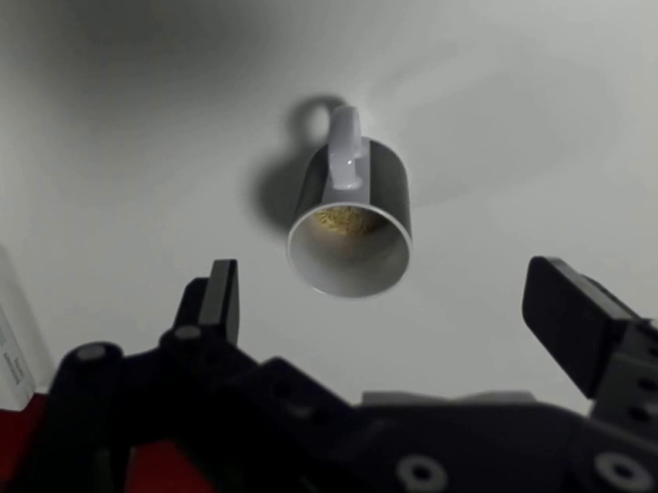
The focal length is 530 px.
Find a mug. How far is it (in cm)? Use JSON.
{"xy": [348, 247], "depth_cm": 44.3}
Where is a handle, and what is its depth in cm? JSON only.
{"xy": [344, 143], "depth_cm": 34.5}
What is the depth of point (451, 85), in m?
0.390
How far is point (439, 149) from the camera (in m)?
0.420
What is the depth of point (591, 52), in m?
0.360
